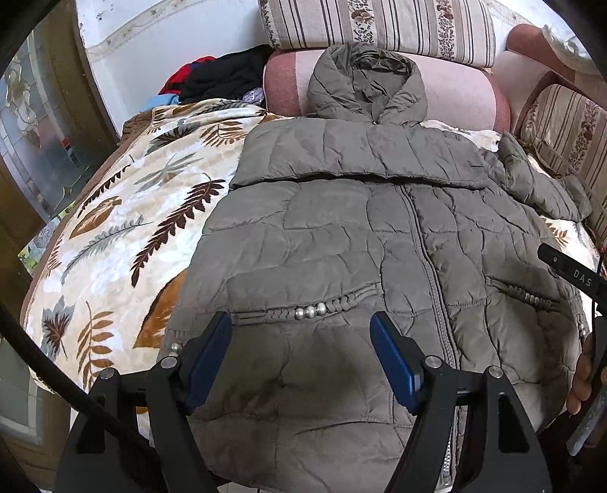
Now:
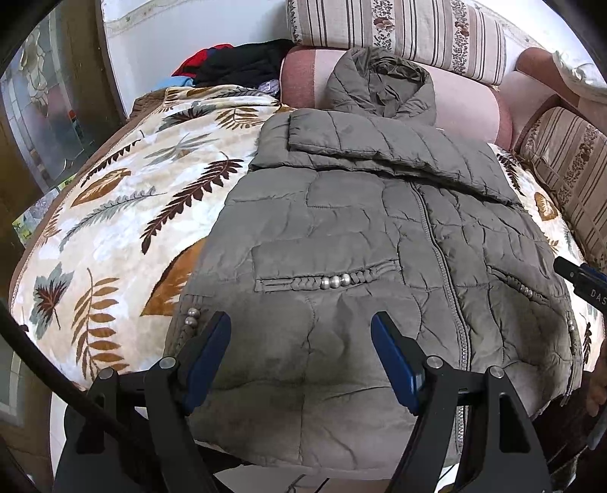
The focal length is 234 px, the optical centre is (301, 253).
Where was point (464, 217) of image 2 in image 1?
[460, 221]
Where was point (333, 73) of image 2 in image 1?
[313, 75]
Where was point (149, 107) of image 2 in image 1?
[138, 129]
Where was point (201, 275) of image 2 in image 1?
[182, 309]
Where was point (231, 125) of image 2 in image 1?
[215, 142]
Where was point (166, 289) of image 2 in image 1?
[154, 322]
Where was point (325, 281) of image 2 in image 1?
[299, 311]
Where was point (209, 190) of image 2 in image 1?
[192, 217]
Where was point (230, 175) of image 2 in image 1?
[212, 197]
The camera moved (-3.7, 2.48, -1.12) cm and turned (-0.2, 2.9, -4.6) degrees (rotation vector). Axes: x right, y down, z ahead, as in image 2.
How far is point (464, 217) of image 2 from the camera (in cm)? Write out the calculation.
In image 1: (460, 221)
Lens distortion: too large to triangulate
Depth ≈ 27.4 cm
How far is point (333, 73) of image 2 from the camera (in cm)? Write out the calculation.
In image 1: (313, 75)
Lens distortion: too large to triangulate
Depth ≈ 43.1 cm
